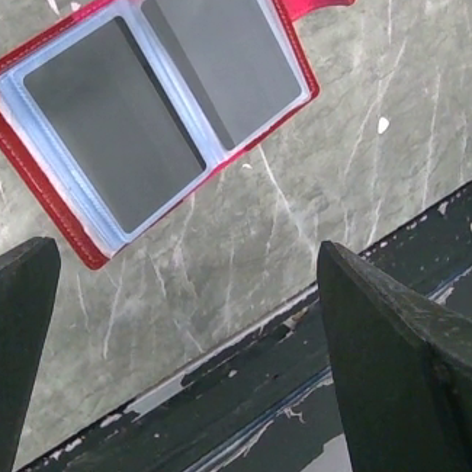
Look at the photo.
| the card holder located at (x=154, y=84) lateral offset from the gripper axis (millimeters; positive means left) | +28 |
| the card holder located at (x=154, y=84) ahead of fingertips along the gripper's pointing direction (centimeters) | 12.2 |
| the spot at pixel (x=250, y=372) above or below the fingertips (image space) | below |
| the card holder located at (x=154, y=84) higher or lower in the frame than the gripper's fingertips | higher |
